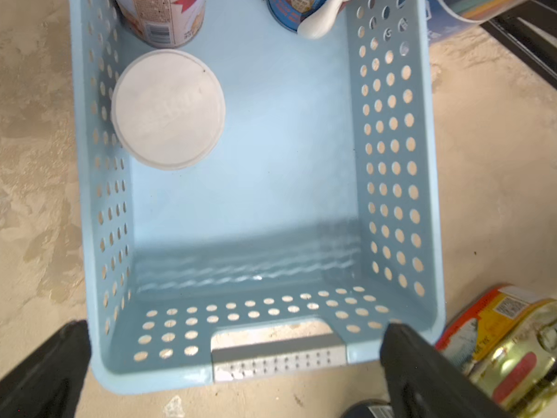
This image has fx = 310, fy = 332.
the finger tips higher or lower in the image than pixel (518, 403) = higher
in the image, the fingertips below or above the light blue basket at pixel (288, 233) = below
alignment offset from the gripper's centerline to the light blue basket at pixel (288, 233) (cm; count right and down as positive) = (3.9, 8.0)
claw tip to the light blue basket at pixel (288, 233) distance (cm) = 17.2
